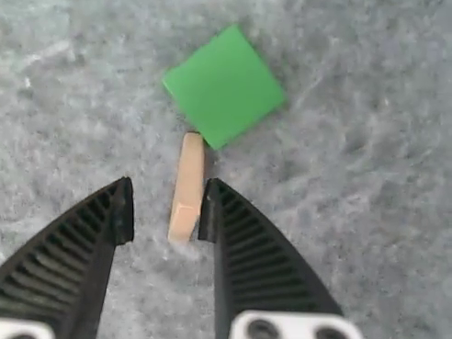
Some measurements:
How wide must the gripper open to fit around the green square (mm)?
37
